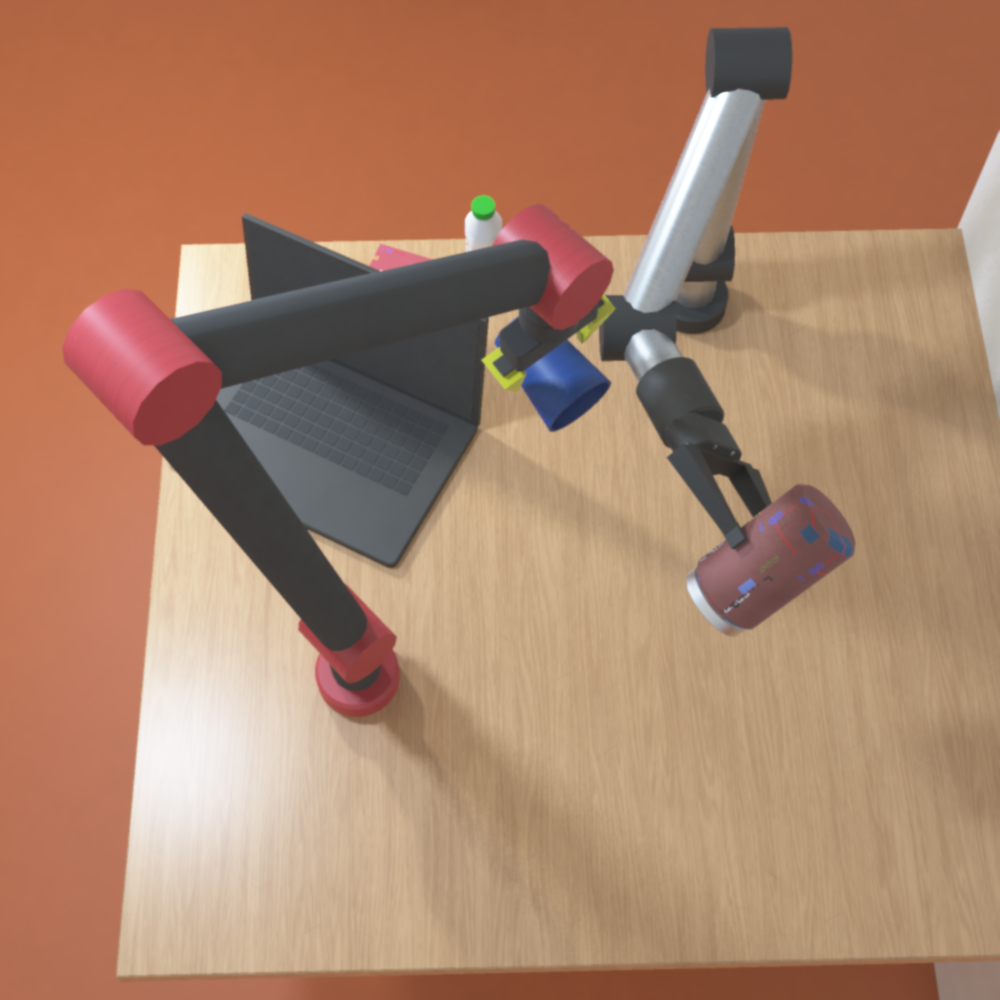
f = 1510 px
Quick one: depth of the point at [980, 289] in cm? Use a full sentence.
The photo places the point at [980, 289] at a depth of 198 cm.
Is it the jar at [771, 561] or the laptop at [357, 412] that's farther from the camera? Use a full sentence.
Between the jar at [771, 561] and the laptop at [357, 412], the more distant from the lens is the laptop.
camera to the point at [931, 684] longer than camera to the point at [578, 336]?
Yes.
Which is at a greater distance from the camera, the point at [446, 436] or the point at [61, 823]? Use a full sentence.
Of the point at [446, 436] and the point at [61, 823], the one farther from the camera is the point at [61, 823].
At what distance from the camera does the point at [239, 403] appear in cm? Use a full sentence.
Measured from the camera, the point at [239, 403] is 192 cm away.
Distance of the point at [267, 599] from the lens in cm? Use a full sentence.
The z-distance from the camera to the point at [267, 599] is 181 cm.
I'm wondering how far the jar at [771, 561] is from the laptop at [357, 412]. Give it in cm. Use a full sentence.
A straight line from the laptop at [357, 412] to the jar at [771, 561] would be 68 cm long.
